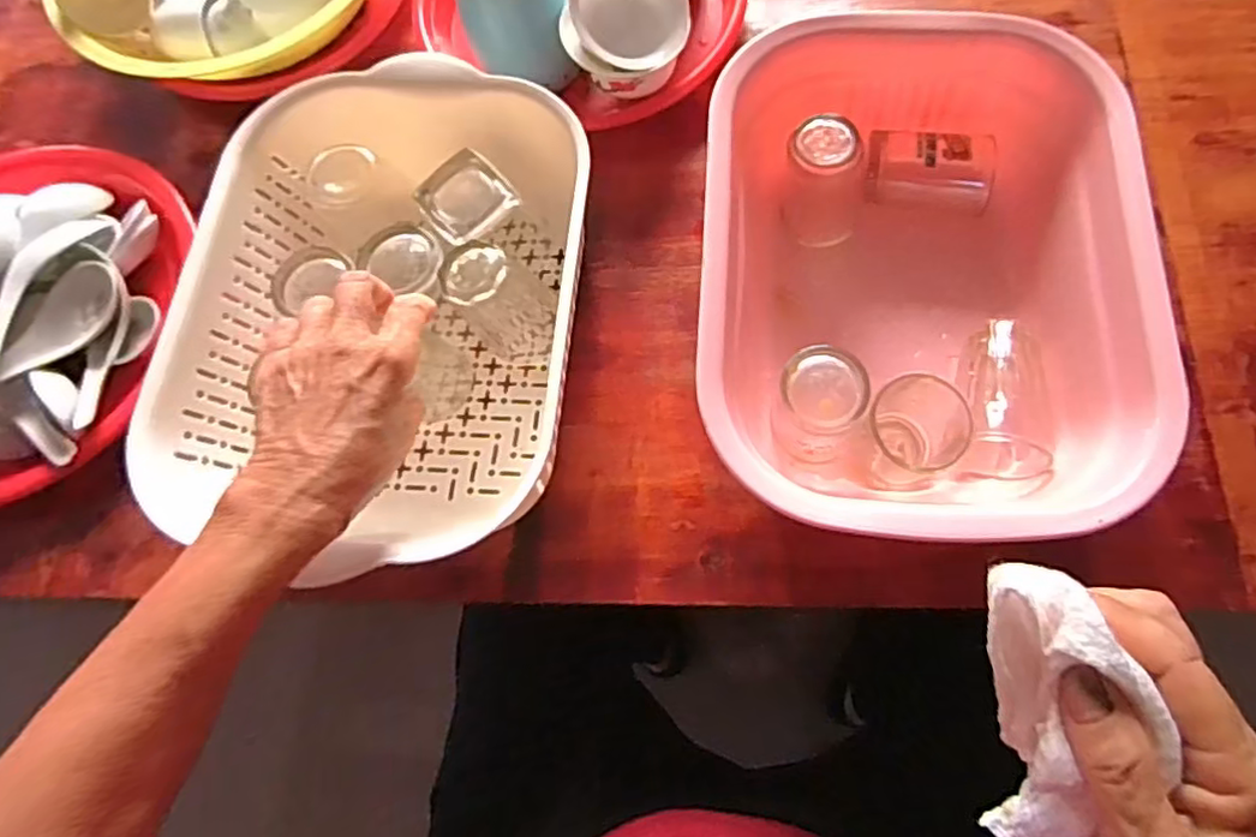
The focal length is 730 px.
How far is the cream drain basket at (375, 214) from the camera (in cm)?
45.5
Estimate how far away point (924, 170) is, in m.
0.48
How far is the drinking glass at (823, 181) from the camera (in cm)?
48.7
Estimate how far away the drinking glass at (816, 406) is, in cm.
42.9
